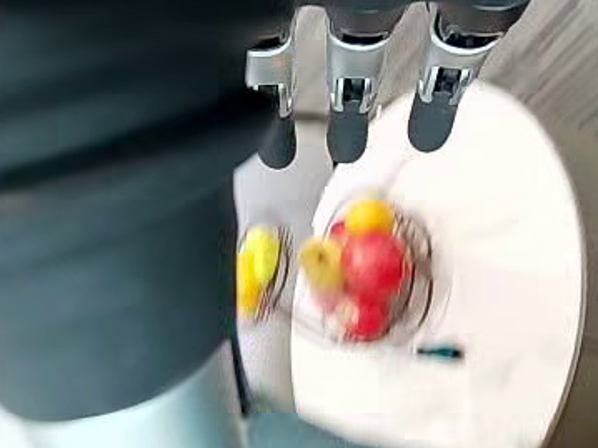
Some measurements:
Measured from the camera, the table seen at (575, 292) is 17.7 in away.
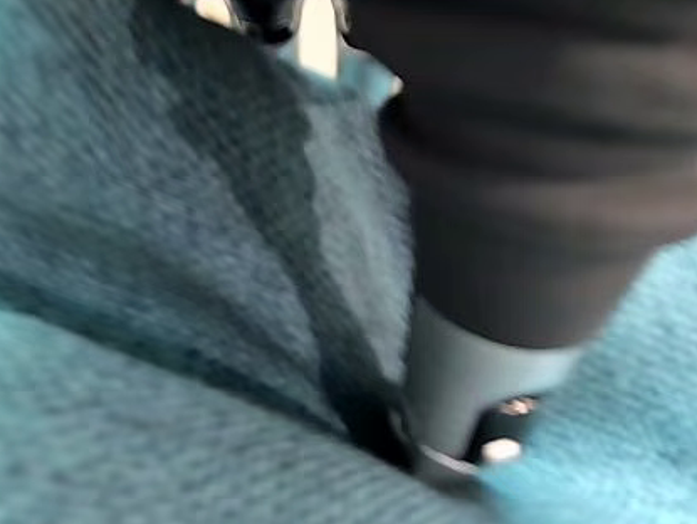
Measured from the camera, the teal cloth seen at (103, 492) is 2.4 in away.
